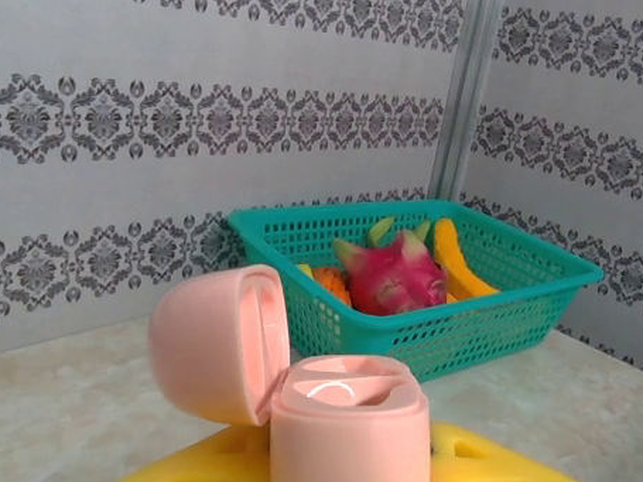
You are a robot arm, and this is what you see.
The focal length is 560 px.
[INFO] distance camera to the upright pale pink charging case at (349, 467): 2.5 in
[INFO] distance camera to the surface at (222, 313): 2.9 in
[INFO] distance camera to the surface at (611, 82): 26.4 in
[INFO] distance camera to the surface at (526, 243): 26.4 in
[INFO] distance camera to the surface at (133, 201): 21.1 in
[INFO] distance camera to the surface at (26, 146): 17.9 in
